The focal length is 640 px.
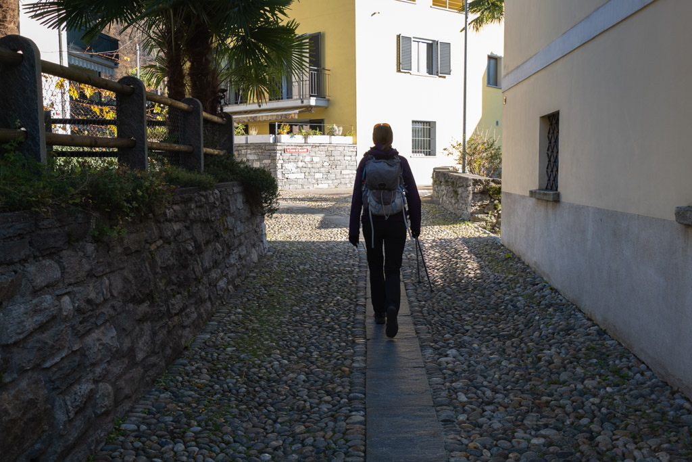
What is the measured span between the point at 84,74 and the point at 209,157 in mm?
3841

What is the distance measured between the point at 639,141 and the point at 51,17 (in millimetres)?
6135

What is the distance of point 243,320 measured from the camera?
5.79 meters

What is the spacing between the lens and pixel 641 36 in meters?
4.61

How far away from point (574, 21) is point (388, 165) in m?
2.59

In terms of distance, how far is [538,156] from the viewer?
7602 mm

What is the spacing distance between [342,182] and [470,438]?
2052 cm

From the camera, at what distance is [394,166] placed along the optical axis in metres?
5.15

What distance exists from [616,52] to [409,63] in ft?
65.0

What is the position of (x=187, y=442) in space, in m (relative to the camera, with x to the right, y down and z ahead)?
(-0.85, 1.13, 3.44)

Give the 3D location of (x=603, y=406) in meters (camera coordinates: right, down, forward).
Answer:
(1.53, 1.05, 3.83)

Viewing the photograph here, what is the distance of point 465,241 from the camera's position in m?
10.6

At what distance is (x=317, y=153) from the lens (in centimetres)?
2302

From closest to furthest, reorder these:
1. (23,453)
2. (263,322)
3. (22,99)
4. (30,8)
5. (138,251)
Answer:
(23,453) → (22,99) → (138,251) → (263,322) → (30,8)

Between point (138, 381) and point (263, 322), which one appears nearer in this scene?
point (138, 381)

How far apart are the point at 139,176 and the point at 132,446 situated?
1.76 metres

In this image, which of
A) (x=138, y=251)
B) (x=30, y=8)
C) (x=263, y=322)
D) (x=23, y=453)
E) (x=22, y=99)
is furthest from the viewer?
(x=30, y=8)

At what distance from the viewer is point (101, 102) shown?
23.8ft

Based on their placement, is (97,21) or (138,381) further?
(97,21)

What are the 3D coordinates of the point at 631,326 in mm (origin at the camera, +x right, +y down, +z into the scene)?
(2068, 690, 4664)

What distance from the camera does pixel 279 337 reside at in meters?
5.39

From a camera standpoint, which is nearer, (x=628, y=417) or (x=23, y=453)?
(x=23, y=453)

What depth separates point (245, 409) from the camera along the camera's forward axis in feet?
13.0
